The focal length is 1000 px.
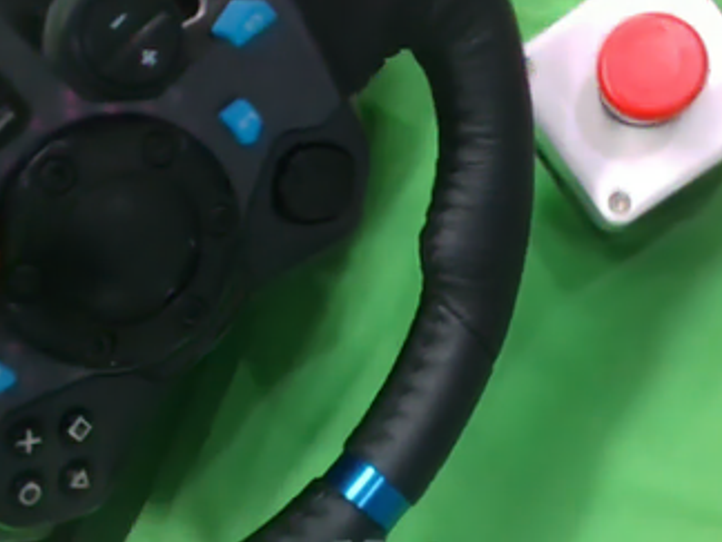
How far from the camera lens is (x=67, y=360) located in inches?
10.65

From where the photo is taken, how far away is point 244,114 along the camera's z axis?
280 mm

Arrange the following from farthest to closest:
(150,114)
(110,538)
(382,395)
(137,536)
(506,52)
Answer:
(137,536)
(110,538)
(382,395)
(506,52)
(150,114)

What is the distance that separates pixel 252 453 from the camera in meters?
0.427

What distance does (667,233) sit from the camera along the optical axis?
410 mm

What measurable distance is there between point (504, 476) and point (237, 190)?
0.190 m

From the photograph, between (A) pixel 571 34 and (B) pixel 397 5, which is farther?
(A) pixel 571 34

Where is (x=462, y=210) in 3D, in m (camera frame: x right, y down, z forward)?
(0.033, -0.019, 0.324)

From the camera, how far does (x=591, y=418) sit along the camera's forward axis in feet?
1.345

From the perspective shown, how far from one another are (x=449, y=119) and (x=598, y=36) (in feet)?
0.236

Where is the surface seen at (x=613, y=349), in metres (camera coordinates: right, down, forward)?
(0.104, 0.032, 0.411)

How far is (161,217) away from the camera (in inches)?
10.76

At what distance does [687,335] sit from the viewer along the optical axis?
0.407 meters

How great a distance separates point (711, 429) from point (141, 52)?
10.72 inches

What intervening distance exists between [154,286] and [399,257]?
162 millimetres

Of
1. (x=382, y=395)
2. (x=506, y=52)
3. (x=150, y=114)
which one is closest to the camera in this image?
(x=150, y=114)

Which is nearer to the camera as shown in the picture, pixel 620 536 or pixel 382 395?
pixel 382 395

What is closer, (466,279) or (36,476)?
(36,476)

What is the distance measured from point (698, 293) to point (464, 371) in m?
0.127

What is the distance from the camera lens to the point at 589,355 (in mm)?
412

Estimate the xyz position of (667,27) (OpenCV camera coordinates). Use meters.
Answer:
(0.097, -0.077, 0.320)

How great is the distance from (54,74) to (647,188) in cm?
20.0

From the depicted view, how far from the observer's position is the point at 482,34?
0.301 meters
